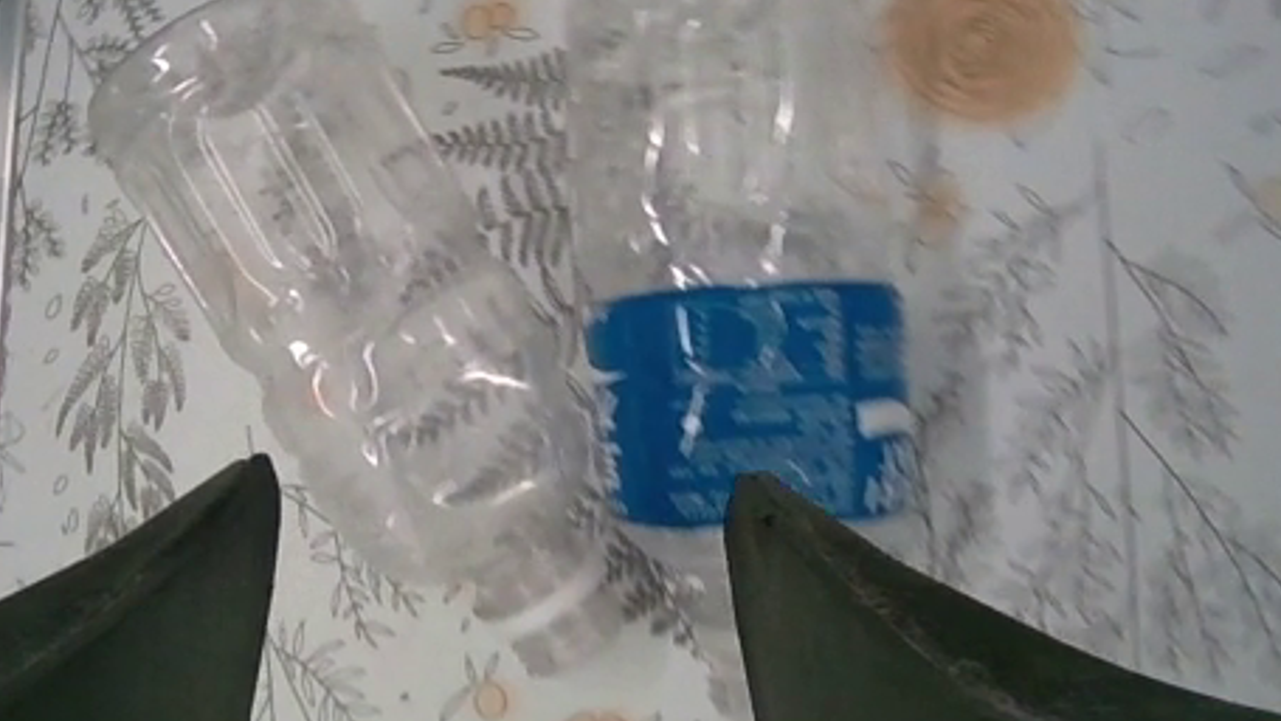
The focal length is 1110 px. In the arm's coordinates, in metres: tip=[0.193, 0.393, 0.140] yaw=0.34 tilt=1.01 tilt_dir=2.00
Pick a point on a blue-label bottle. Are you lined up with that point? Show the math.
Blue-label bottle: at (750, 390)
Where the gripper would land if lowered vertically: (581, 498)
Gap right in the image ≈ 0.037 m
Gap up in the image ≈ 0.021 m
Image right, in the arm's axes = (cos(yaw), sin(yaw)) = (cos(0.34), sin(0.34)) = (0.943, 0.333)
Image up, in the arm's axes = (-sin(yaw), cos(yaw)) = (-0.333, 0.943)
Move = gap right × image right + gap up × image up = 0.037 × (0.943, 0.333) + 0.021 × (-0.333, 0.943) = (0.028, 0.032) m
Goal = tip + move = (0.193, 0.393) + (0.028, 0.032) = (0.221, 0.425) m
Distance to move = √(0.028² + 0.032²) = 0.043 m
Lined up (within 0.02 m)? 0.043 ≥ 0.02, so no
